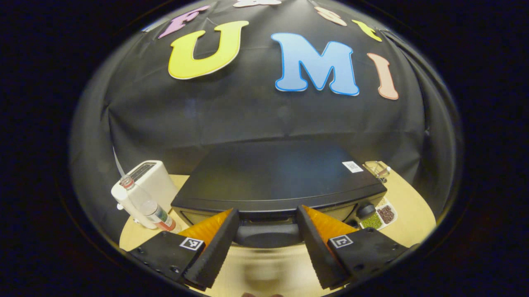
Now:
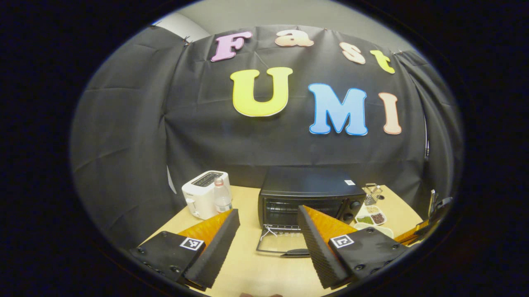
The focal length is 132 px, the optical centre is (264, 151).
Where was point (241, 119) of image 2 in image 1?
[180, 87]
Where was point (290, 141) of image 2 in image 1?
[247, 105]
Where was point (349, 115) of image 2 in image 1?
[333, 69]
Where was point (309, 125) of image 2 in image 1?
[275, 80]
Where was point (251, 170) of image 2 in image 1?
[199, 153]
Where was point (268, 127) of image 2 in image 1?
[215, 91]
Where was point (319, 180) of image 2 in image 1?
[296, 166]
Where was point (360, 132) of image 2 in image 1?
[349, 91]
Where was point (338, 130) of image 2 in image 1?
[319, 86]
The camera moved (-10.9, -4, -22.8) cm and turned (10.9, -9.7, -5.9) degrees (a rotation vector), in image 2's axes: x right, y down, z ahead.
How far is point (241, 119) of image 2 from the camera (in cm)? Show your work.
In image 1: (180, 87)
Lens distortion: too large to triangulate
Estimated depth: about 70.1 cm
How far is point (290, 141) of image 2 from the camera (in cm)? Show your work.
In image 1: (247, 105)
Lens distortion: too large to triangulate
Estimated depth: about 70.8 cm
